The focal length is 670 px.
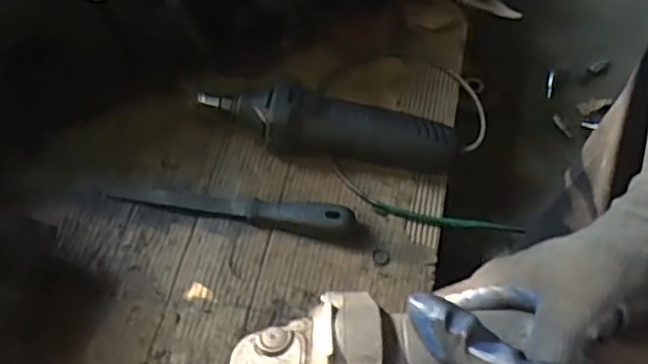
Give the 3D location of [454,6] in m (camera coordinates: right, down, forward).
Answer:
(0.161, -0.217, 0.827)

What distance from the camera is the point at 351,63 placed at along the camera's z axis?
828 mm

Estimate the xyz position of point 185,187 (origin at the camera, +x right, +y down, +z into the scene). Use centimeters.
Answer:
(-14.6, 0.6, 70.7)

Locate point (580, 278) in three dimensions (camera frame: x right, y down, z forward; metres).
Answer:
(0.129, 0.048, 0.336)

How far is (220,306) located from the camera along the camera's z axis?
24.97 inches

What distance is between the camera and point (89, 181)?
70.2cm

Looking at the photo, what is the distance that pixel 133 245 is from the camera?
671 millimetres

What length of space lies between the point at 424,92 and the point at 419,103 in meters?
0.018

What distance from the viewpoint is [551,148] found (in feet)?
3.001

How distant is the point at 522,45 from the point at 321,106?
433 millimetres

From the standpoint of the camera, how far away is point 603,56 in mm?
1018

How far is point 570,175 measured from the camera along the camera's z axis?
1.972ft

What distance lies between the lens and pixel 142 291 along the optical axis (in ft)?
2.110

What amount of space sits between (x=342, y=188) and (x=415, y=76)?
0.597ft

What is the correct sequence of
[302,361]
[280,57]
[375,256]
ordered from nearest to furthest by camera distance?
1. [302,361]
2. [375,256]
3. [280,57]

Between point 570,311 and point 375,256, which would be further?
point 375,256

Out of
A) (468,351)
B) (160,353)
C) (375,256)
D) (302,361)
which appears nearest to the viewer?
(468,351)

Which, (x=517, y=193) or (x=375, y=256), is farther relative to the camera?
(x=517, y=193)

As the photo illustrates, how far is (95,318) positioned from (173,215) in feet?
0.418

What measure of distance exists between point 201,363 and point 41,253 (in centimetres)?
17.5

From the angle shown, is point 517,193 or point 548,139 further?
point 548,139

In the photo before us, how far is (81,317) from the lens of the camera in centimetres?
61.1

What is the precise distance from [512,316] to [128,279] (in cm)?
40.8
